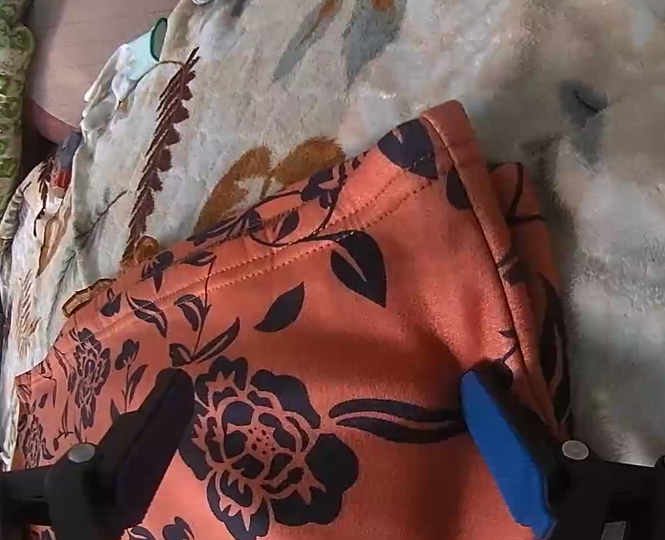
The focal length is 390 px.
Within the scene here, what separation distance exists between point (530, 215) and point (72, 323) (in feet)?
1.03

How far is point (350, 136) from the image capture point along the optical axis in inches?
6.96

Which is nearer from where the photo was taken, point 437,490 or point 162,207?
point 437,490

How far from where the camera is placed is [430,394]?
4.00 inches

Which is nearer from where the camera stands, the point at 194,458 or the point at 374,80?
the point at 194,458

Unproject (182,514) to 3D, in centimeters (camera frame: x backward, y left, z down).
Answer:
(-14.4, 6.8, 11.3)

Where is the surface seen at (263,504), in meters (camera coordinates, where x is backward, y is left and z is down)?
(-0.119, 0.024, 0.083)

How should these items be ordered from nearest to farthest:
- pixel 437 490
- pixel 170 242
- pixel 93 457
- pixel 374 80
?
pixel 93 457 < pixel 437 490 < pixel 374 80 < pixel 170 242

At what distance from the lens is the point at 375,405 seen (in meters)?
0.11

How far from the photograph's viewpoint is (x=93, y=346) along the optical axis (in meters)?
0.24

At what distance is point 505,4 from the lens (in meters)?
0.13

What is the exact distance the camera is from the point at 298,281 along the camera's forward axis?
0.14 meters

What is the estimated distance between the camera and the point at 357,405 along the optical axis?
0.364ft

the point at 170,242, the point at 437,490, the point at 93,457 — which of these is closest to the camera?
the point at 93,457

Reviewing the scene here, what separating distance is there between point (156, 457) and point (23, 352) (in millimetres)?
561

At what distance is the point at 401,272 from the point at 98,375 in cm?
22.0

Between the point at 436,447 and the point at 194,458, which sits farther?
the point at 194,458

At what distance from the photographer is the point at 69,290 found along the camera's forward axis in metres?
0.35

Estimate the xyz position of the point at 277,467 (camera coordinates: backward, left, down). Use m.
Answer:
(-0.121, 0.018, 0.068)

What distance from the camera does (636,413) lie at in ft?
0.25

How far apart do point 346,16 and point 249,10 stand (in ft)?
0.40

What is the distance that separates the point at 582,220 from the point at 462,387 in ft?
0.20

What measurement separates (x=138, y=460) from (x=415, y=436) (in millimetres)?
72
